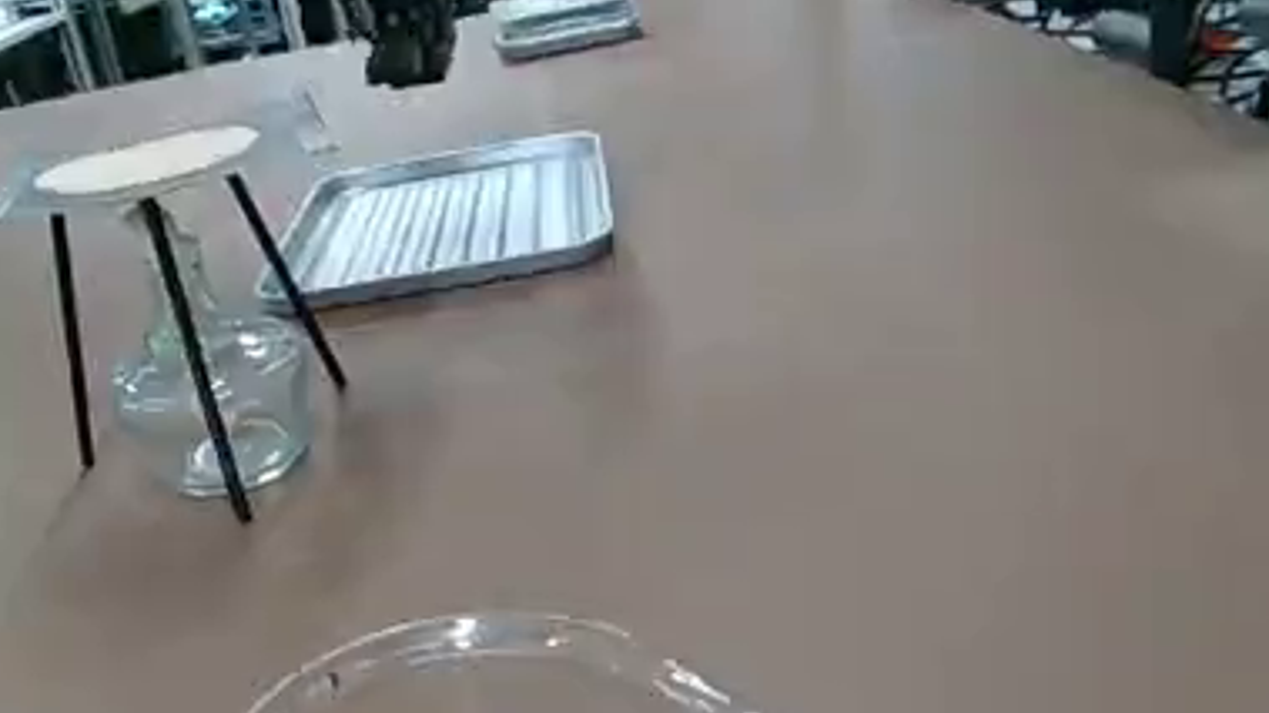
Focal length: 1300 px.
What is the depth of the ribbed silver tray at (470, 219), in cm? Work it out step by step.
Physical size ≈ 19.7 cm
Edges: (283, 251), (609, 191)
Apparent size = √((609 − 283)² + (251 − 191)²) = 331 px
Distance = focal length × physical size ÷ apparent size = 1300 × 19.7 ÷ 331 = 77.4 cm
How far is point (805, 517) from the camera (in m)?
0.421
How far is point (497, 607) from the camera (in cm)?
40.4
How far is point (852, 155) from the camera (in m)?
0.786
